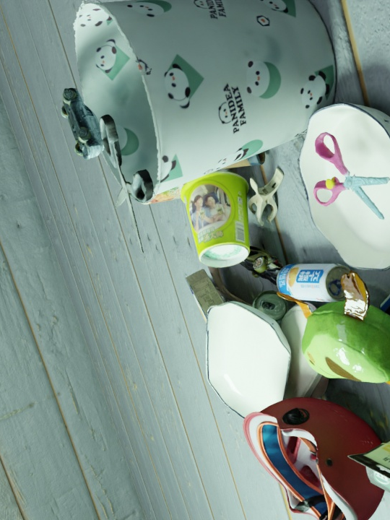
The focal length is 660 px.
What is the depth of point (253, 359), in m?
1.06
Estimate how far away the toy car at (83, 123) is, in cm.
80.9
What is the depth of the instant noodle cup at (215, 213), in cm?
104.5
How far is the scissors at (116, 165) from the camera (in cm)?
78.3
